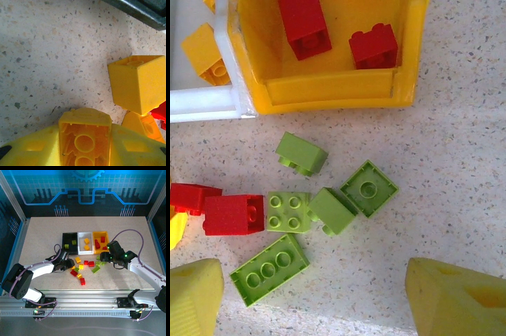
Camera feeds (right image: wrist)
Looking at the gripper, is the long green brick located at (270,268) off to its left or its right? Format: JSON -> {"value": "left"}
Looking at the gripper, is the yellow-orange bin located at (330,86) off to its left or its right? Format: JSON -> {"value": "right"}
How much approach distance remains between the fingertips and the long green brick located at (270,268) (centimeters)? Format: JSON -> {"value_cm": 9.9}
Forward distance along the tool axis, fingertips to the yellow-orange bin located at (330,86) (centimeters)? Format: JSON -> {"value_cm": 13.5}
